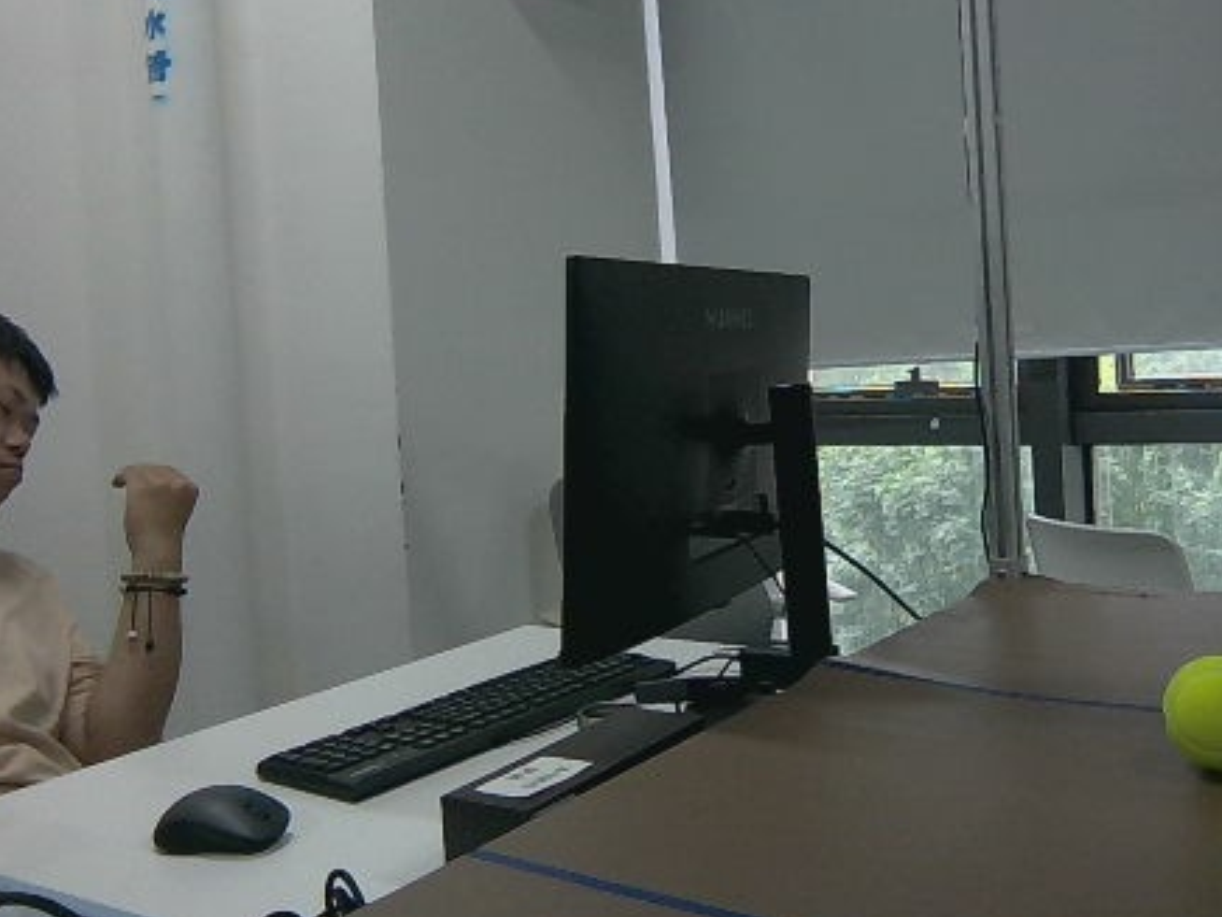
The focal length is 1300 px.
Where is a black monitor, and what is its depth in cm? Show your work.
Position in the image: (693, 472)
Opposite edges: (696, 267), (696, 615)
Apparent span = 615 − 267 = 348 px
Physical span ≈ 31.2 cm
Distance from the camera = focal length × physical span / apparent span = 1300 × 31.2 / 348 = 116.6 cm
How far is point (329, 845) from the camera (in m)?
1.019
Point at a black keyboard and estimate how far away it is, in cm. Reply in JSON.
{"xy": [362, 761], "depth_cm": 116.6}
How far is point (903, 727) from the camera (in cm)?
91.1
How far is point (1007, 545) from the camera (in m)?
1.390
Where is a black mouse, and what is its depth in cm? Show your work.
Position in the image: (225, 817)
Opposite edges: (161, 820), (287, 820)
Apparent span = 287 − 161 = 126 px
Physical span ≈ 9.7 cm
Distance from the camera = focal length × physical span / apparent span = 1300 × 9.7 / 126 = 100.1 cm
